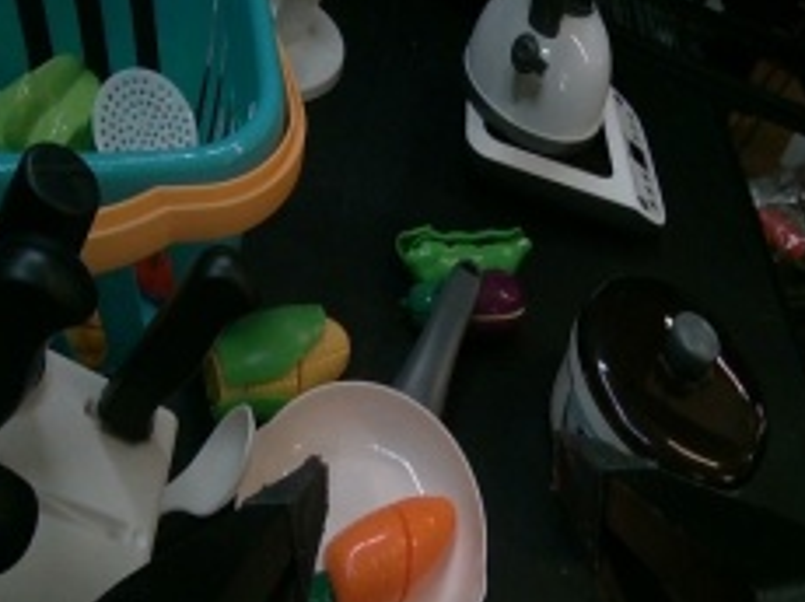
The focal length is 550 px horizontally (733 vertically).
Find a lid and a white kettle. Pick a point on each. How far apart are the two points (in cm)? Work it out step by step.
Lid: pixel (670, 386), depth ~ 29.3 cm
White kettle: pixel (537, 57), depth ~ 39.3 cm
Offset in the image plane ~ 18.5 cm
Depth offset = 39.3 - 29.3 = 10.0 cm
Distance = sqrt(offset in the image plane**2 + depth offset**2) = sqrt(18.5**2 + 10.0**2) = 21.0 cm
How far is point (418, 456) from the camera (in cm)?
28.7
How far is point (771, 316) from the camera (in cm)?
48.5
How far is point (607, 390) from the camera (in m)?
0.288
